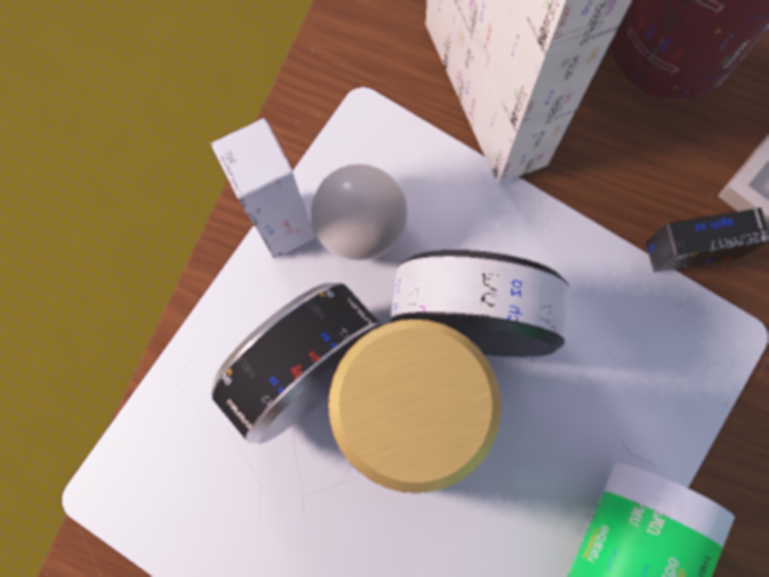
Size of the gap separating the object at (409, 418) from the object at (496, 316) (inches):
0.3 inches
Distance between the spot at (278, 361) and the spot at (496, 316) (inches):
3.8 inches
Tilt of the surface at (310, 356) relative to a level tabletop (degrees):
8°
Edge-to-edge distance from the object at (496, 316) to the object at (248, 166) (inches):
2.1 inches
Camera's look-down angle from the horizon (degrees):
77°
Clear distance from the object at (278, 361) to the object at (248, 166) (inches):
1.5 inches
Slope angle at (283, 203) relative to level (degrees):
90°
